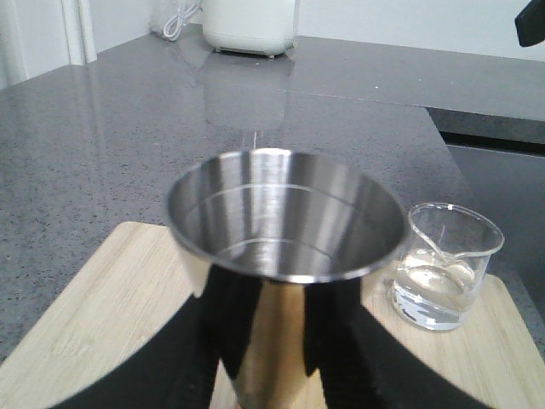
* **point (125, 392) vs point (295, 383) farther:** Point (295, 383).
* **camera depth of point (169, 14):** 1.04m.
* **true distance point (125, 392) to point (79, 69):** 0.79m.
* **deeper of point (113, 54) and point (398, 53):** Point (398, 53).
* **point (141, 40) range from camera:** 1.01m.
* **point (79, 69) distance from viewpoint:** 0.74m.
